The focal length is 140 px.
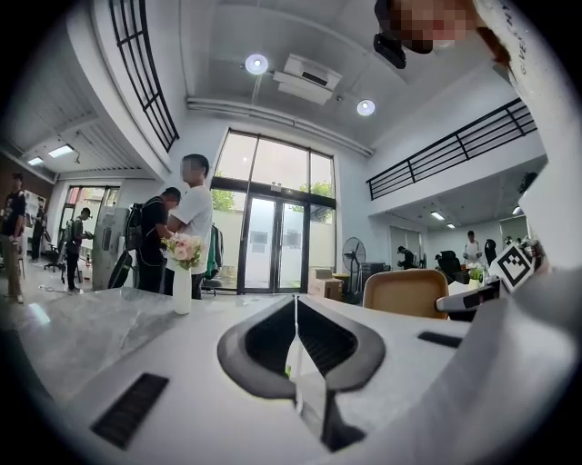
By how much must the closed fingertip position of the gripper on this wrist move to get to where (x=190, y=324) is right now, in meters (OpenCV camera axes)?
(-0.329, 0.245, 0.210)

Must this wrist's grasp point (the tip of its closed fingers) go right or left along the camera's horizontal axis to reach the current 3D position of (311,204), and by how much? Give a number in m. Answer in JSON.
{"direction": "right", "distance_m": 0.481}

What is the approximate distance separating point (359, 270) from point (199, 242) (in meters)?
3.28

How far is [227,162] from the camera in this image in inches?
120.95

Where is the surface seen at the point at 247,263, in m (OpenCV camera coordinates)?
(-0.987, 0.746, 2.860)

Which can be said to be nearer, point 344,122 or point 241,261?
point 241,261

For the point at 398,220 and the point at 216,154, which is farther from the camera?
the point at 398,220

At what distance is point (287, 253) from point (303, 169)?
243.2 centimetres

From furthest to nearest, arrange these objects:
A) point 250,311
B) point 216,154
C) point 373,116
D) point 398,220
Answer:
point 398,220
point 373,116
point 216,154
point 250,311

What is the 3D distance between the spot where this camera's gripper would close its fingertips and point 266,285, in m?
3.12

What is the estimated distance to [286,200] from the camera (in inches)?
134.21

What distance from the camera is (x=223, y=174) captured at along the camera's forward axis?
2.98m

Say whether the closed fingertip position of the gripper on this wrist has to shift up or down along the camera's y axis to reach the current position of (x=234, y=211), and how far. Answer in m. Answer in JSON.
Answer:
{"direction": "up", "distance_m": 0.475}

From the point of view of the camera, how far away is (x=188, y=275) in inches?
16.48

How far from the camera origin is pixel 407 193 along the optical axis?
9.451 ft

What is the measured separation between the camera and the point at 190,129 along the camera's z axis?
2538 mm

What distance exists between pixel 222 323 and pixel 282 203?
10.351 ft

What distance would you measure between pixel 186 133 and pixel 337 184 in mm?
4329

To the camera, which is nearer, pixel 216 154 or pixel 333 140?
pixel 216 154

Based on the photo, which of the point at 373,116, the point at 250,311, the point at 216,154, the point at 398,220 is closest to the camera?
the point at 250,311

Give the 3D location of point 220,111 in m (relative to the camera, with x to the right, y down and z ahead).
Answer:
(-1.873, -3.064, 2.638)

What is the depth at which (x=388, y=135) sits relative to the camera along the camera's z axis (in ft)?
11.34

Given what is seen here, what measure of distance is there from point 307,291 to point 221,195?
302.2 cm

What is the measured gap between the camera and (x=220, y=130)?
9.297 feet

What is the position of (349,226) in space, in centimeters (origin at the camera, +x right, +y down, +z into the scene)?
(154.8, -8.5, 361.6)

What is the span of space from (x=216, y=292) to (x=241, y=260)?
0.86 m

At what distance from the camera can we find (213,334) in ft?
0.98
